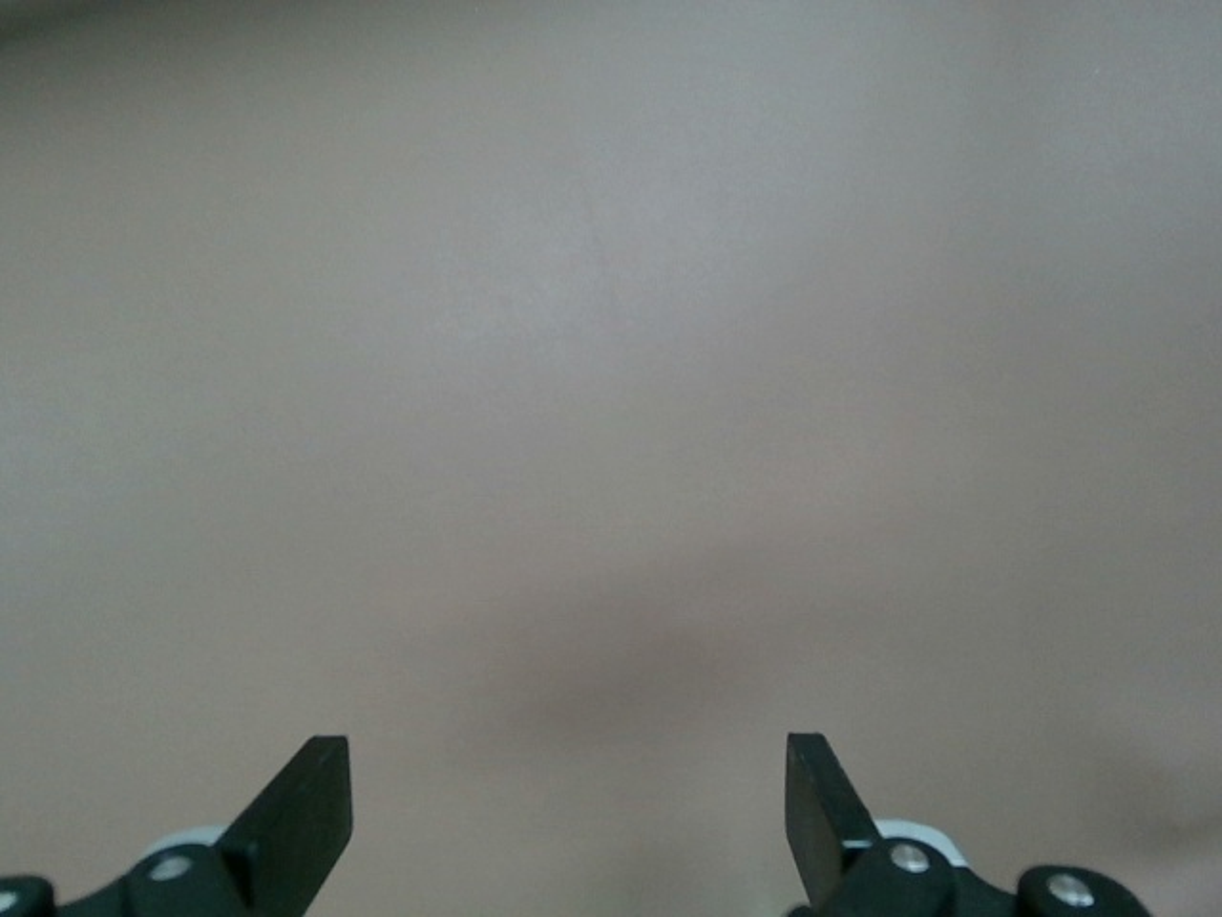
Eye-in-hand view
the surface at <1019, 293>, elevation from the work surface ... 0 in.
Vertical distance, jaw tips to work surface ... 17 in.
